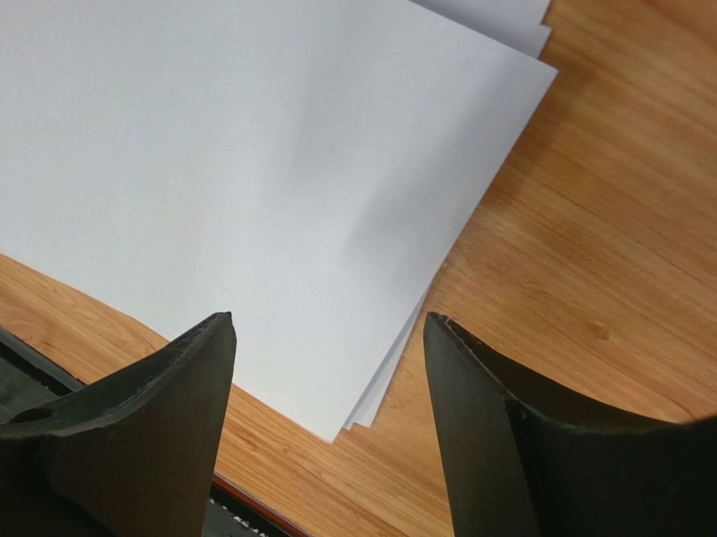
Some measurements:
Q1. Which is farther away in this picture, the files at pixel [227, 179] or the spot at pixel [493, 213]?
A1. files at pixel [227, 179]

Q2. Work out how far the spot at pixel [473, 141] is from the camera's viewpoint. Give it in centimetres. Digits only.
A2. 16.7

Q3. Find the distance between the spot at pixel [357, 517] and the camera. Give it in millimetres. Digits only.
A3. 311

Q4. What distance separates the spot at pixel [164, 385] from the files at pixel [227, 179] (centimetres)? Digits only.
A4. 13.7

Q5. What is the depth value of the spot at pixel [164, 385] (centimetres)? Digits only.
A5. 8.7

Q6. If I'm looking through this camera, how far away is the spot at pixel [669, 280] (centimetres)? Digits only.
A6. 17.0

